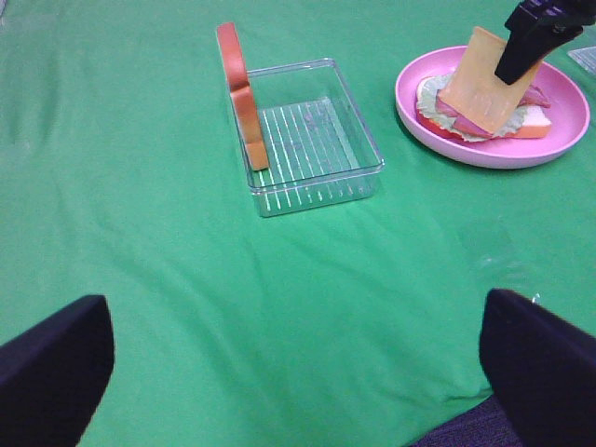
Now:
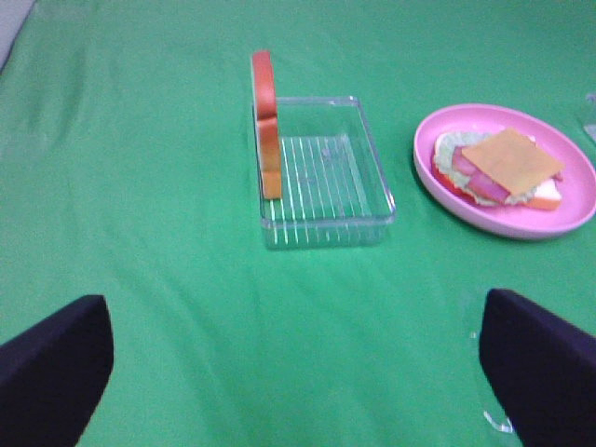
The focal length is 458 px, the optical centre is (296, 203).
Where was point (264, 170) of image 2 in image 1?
[246, 142]
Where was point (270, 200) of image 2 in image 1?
[258, 171]
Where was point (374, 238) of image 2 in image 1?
[366, 190]
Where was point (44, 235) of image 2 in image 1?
[40, 236]
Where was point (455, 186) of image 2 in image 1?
[442, 128]
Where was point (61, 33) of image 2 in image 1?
[31, 43]
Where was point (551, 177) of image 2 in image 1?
[536, 104]
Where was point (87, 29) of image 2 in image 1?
[55, 35]
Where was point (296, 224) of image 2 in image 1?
[286, 188]
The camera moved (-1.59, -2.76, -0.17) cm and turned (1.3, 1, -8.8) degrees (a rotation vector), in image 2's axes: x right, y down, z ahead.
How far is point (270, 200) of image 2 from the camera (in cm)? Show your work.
Match in image 1: (258, 171)
Lens distortion: small
Without the rotation = (258, 171) rotated by (-1.3, -1, 8.8) degrees = (255, 175)
Disparity in y = 175 − 200 = -25 px
Pixels from centre = 175 − 203 = -28 px
Depth = (focal length × move down − pixels from centre × move ahead) ÷ disparity = (458 × (-2.76) − (-28) × (-0.17)) ÷ (-25) = (-1264.08 − 4.76) ÷ (-25) = -1268.84 ÷ (-25) = 50.8 cm
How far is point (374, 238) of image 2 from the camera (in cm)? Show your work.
Match in image 1: (366, 190)
Lens distortion: small
Without the rotation = (366, 190) rotated by (-1.3, -1, 8.8) degrees = (358, 211)
Disparity in y = 211 − 238 = -27 px
Pixels from centre = 211 − 203 = 8 px
Depth = (focal length × move down − pixels from centre × move ahead) ÷ disparity = (458 × (-2.76) − 8 × (-0.17)) ÷ (-27) = (-1264.08 − (-1.36)) ÷ (-27) = -1262.72 ÷ (-27) = 46.8 cm
